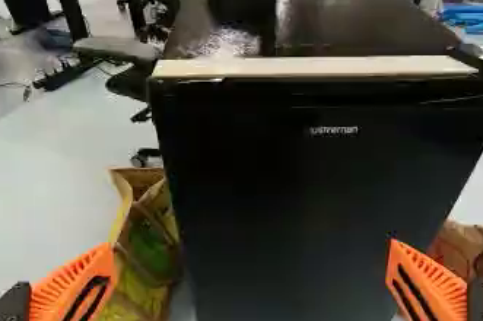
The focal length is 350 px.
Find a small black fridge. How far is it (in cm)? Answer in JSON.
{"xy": [326, 123], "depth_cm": 44.9}
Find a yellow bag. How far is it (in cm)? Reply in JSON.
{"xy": [143, 232], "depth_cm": 100.3}
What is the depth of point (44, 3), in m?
3.050
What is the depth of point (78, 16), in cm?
203.5
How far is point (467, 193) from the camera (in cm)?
139.7
